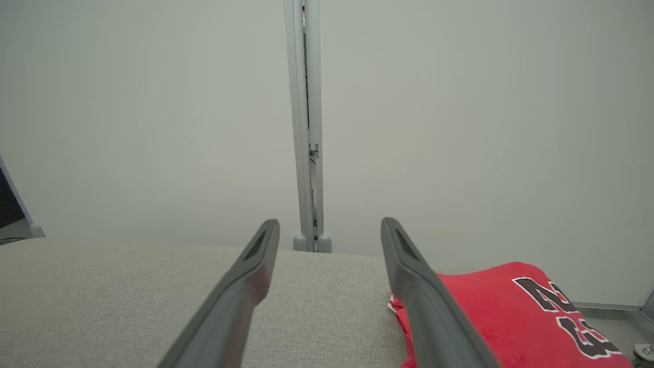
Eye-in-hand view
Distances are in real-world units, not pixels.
What's the straight distance from the spot at <123, 61> over to the spot at <272, 197>? It's about 46.0 centimeters.
Depth-wise, the spot at <488, 174> or the spot at <272, 197>: which comes first? The spot at <488, 174> is the nearer one.
Camera distance of the spot at <552, 330>? Roughly 21.4 centimeters from the viewpoint.
how far away is the spot at <389, 355> from the camera in this shot 25.4 centimeters.
How much further from the camera does the spot at <532, 92> appear to be than the spot at <570, 323>? It's 26.3 centimeters farther away.
What is the distance between the spot at <552, 330> and the spot at <389, 355>, measured point to point? About 15.1 centimeters.
